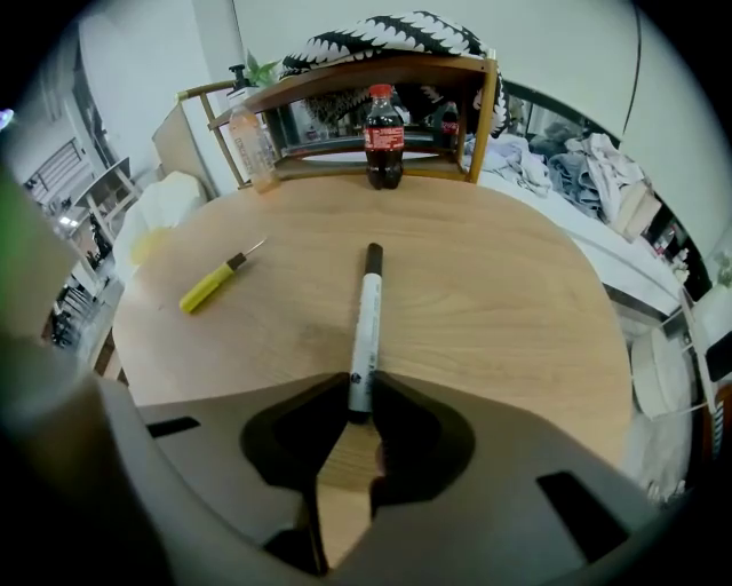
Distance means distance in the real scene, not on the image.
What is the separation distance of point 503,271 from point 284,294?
0.227 metres

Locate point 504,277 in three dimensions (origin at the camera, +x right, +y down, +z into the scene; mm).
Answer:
(145, -15, 149)

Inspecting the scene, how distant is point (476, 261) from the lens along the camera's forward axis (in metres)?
0.165

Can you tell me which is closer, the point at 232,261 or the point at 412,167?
the point at 232,261

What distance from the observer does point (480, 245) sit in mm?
178

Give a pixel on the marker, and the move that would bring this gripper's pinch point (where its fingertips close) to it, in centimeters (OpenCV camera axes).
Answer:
(365, 327), offset (0.8, -2.7, 1.6)

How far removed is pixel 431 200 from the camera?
24.5 centimetres

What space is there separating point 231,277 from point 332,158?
635 millimetres

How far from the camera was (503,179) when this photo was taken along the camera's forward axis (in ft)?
1.538

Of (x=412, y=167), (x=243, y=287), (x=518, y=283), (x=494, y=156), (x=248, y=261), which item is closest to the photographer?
(x=518, y=283)

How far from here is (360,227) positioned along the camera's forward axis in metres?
0.215

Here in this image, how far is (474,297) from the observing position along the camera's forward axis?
0.461ft

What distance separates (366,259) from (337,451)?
0.156 metres

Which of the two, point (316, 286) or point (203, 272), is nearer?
point (316, 286)

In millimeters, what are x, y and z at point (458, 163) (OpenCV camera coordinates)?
(254, -347, 371)

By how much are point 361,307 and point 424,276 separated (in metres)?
0.069

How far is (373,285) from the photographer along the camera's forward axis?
14.5cm

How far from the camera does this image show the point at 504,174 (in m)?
0.461
